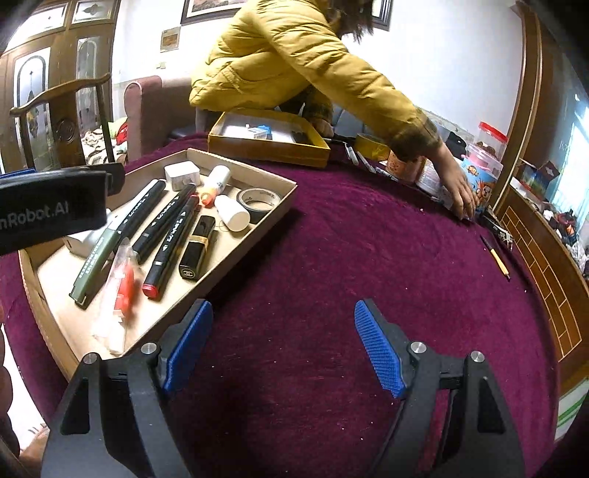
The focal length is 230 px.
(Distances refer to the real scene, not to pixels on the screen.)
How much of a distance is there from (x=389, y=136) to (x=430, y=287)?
25.5 cm

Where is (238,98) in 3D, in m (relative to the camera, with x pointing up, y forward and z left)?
(0.374, 0.500, 0.114)

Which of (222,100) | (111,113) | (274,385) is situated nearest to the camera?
(274,385)

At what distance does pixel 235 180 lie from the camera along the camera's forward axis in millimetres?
314

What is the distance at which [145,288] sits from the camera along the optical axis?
6.11 inches

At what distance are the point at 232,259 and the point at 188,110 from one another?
1.523 meters

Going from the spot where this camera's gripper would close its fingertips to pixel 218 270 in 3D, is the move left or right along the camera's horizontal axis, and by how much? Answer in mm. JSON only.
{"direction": "left", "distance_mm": 50}

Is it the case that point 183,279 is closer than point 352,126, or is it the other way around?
point 183,279

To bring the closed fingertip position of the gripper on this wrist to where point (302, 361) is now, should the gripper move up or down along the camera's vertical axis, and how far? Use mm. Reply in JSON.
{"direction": "down", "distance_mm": 52}

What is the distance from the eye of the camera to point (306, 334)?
16.9 cm

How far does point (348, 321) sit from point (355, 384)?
0.190ft

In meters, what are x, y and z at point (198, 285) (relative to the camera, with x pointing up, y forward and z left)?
(-0.030, 0.147, 0.058)

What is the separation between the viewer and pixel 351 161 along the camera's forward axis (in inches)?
19.39

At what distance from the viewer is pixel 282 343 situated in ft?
0.525

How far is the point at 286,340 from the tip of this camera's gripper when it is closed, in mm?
51

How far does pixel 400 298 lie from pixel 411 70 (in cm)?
175.7

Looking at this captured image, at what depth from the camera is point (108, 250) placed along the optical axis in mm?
165

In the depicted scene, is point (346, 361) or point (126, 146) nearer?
point (346, 361)

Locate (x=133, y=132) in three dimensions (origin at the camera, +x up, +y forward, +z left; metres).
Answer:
(0.656, 1.028, 0.894)

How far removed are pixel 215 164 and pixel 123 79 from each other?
125.90 inches

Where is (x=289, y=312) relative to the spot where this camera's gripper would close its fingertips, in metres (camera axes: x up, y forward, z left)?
(-0.022, 0.053, -0.005)

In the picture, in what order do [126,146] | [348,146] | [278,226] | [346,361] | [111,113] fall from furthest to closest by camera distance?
[111,113] → [126,146] → [348,146] → [278,226] → [346,361]

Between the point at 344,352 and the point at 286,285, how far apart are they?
79 mm

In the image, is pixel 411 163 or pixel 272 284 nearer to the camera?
pixel 272 284

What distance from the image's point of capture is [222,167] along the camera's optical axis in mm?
297

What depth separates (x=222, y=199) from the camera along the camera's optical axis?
0.832ft

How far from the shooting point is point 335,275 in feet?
0.726
